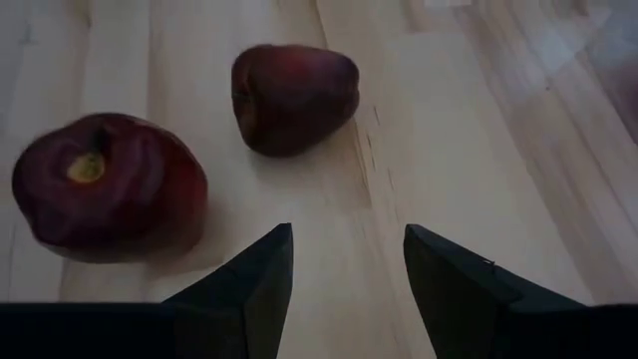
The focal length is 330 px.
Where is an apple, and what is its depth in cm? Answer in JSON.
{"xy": [295, 80], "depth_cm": 16.8}
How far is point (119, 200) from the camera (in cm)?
12.6
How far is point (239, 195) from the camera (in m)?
0.21
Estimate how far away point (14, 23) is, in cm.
25.9
